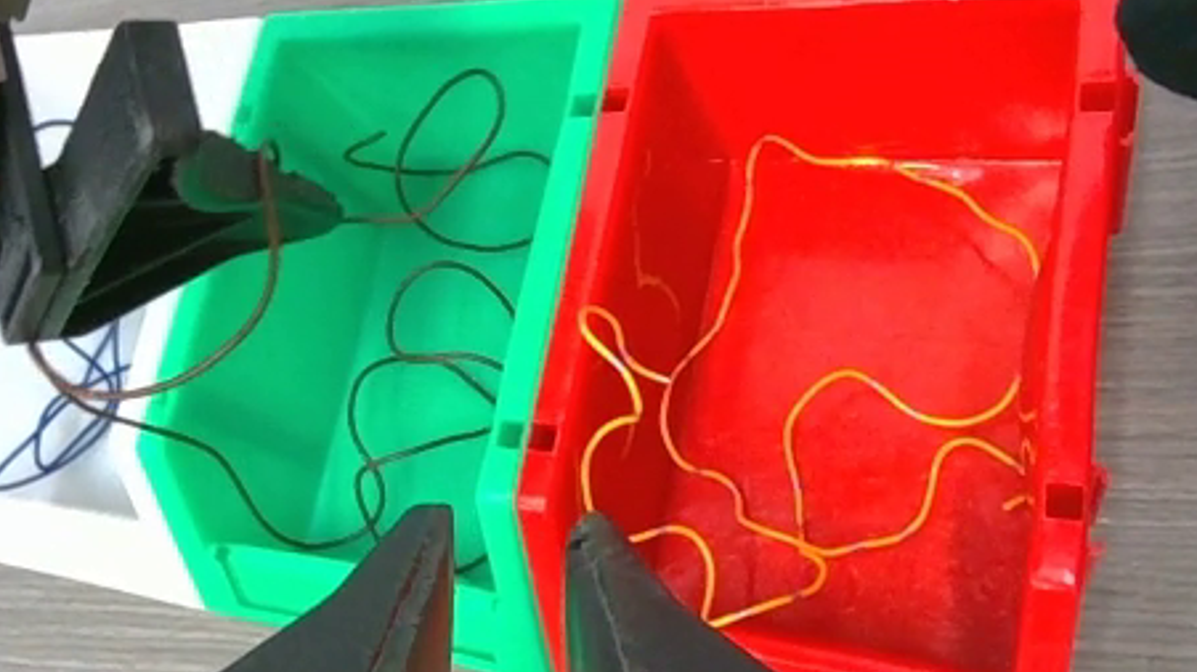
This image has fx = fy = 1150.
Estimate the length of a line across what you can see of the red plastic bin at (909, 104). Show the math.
True span ≈ 11.8 cm
Edge pixels: (563, 295), (1097, 343)
Span in the image = sqrt((1097 - 563)^2 + (343 - 295)^2) = 536 px
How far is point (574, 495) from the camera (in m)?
0.278
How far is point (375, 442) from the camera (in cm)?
38.5
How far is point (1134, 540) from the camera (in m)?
0.285
